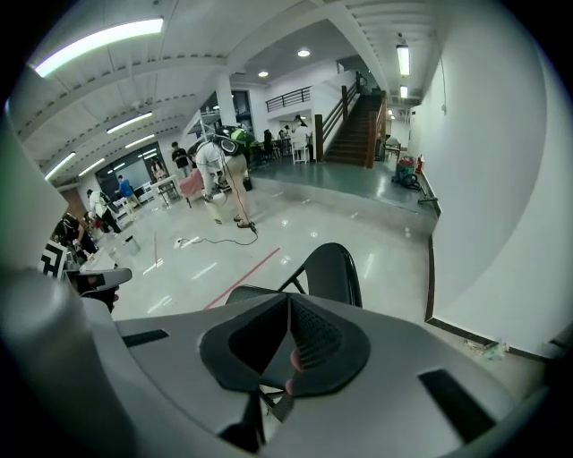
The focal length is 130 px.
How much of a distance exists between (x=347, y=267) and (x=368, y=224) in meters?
1.575

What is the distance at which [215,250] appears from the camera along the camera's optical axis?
4.867ft

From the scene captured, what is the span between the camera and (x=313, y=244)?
4.615ft

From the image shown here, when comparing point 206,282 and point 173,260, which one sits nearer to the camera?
point 206,282

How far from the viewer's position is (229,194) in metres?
2.982

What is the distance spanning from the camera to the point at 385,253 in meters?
1.166

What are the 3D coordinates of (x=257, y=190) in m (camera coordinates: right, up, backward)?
(-0.723, 0.859, -3.004)

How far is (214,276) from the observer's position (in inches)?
46.56

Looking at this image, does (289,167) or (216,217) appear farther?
(289,167)

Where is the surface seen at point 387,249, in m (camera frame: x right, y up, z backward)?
(1.010, -0.224, -1.206)

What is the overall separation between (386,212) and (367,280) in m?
0.939

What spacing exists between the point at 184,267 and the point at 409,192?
318.5 centimetres

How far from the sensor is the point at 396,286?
0.880m

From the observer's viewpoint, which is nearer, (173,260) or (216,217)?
(173,260)

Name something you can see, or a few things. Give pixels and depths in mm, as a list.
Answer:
- backrest [334, 270]: 283 mm

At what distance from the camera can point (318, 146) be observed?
3.349 meters

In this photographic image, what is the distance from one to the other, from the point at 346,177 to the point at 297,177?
0.906m

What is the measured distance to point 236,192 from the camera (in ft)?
4.936
